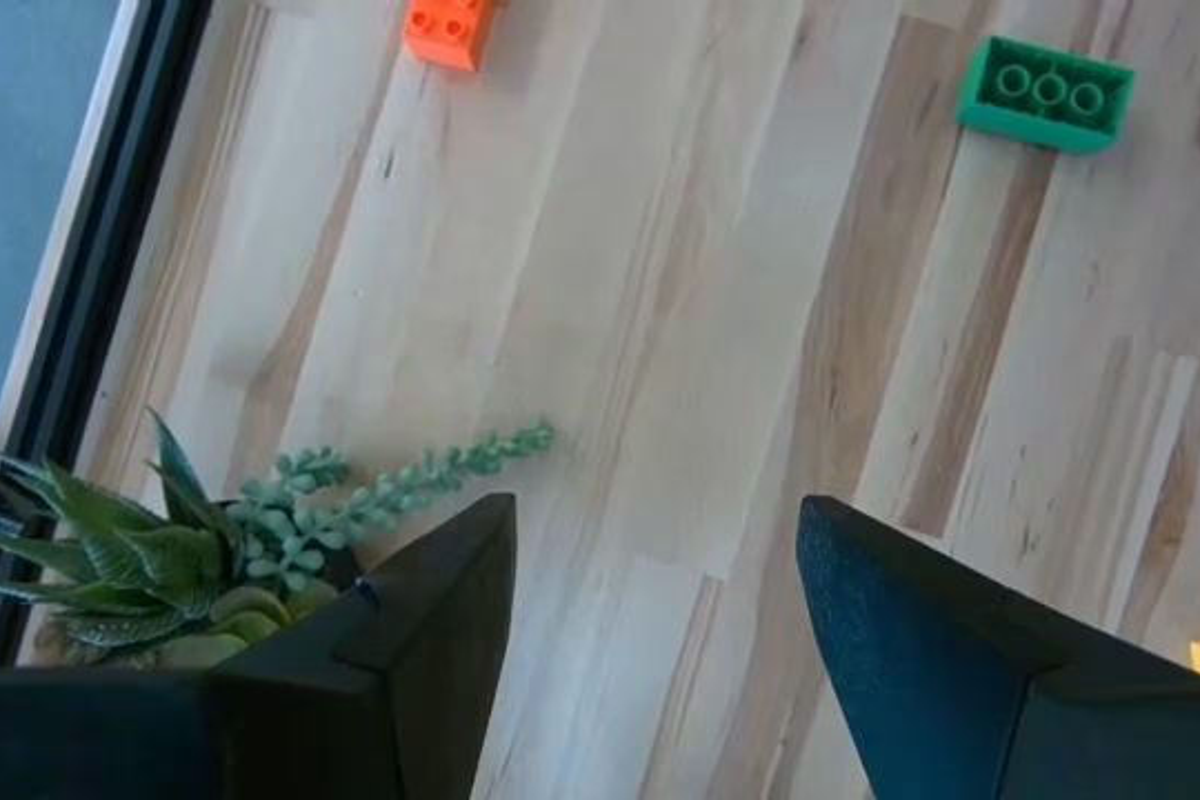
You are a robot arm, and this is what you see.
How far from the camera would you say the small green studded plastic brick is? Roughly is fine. 32 cm
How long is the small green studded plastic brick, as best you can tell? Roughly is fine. 7 cm
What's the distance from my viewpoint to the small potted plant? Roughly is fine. 25 cm
